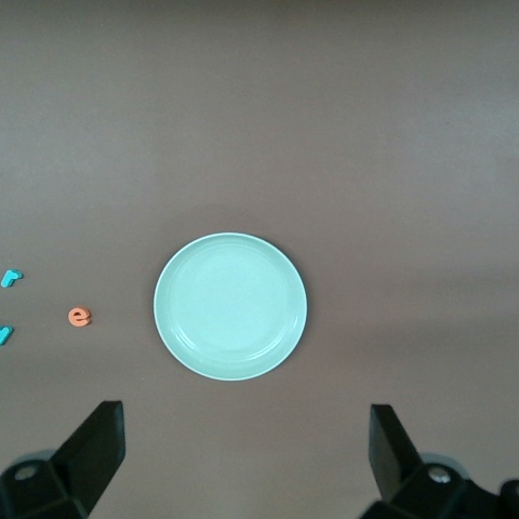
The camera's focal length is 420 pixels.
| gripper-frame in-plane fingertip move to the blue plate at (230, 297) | 4.9 centimeters to the left, then 3.6 centimeters down |
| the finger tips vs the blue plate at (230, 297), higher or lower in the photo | lower |
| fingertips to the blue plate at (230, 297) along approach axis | 39.8 centimeters |
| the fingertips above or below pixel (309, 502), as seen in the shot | above |
